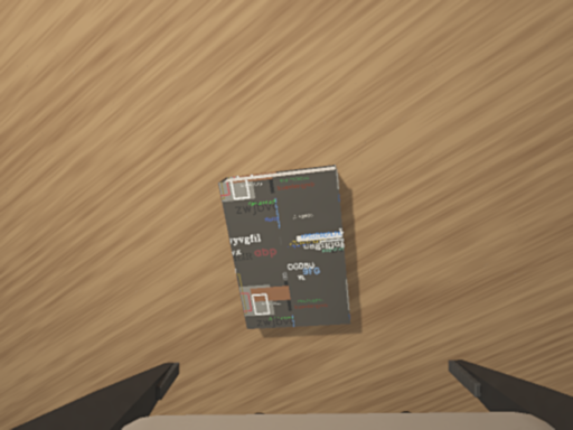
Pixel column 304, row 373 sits 41.2 cm from the camera.
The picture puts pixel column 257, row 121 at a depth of 32.2 cm.
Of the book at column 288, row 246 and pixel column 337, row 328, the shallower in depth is the book at column 288, row 246.
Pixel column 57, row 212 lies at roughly 37.5 cm from the camera.
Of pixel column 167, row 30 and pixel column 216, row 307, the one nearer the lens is pixel column 167, row 30.
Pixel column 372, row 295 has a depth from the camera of 36.9 cm.
